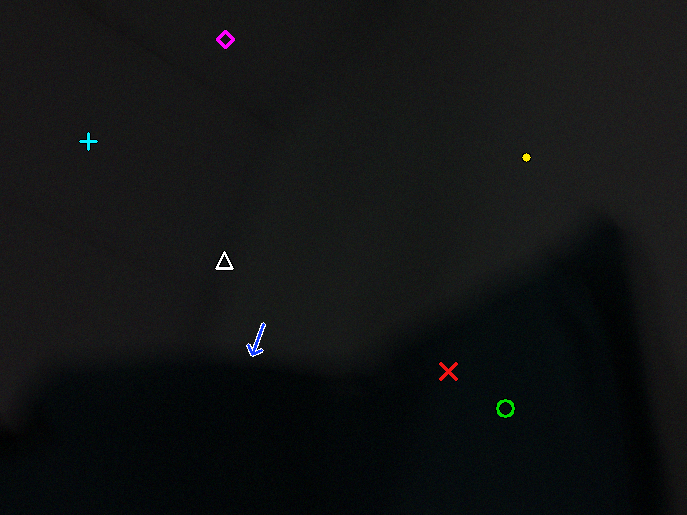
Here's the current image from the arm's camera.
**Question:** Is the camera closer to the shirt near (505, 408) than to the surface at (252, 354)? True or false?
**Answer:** True.

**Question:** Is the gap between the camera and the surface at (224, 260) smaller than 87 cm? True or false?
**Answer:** False.

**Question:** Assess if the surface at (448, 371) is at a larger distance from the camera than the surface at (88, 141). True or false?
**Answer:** False.

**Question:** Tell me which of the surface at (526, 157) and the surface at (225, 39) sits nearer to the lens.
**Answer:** surface at (526, 157)

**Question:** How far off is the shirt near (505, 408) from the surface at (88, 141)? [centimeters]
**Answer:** 88.4

